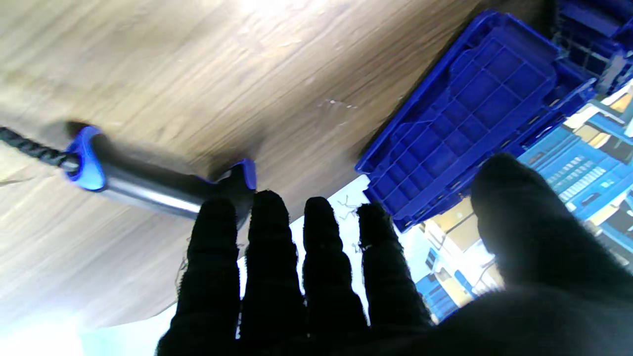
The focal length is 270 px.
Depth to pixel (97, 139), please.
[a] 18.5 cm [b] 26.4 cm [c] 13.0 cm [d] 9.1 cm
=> [a]
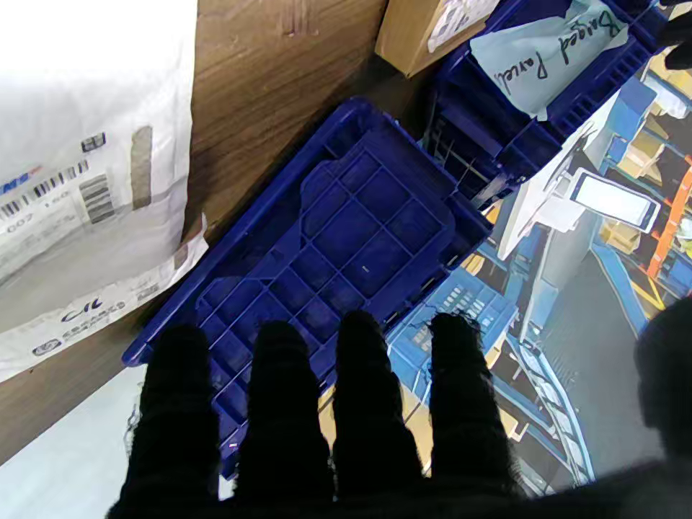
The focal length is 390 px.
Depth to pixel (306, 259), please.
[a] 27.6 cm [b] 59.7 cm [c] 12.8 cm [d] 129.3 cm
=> [a]
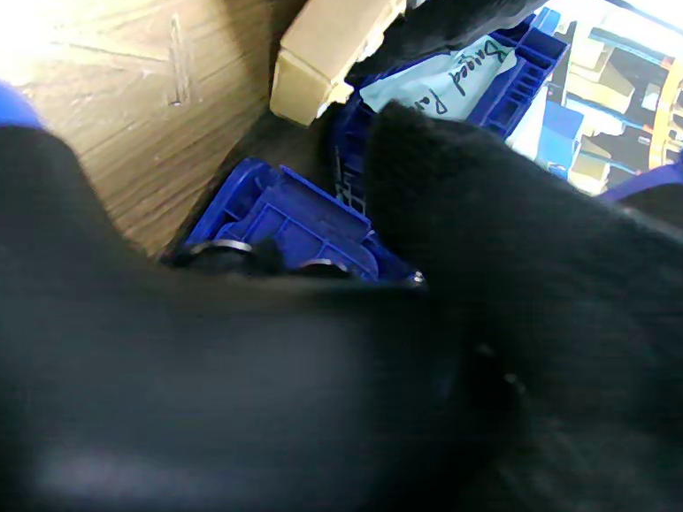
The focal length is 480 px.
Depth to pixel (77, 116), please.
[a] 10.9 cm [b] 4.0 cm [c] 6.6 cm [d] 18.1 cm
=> [d]
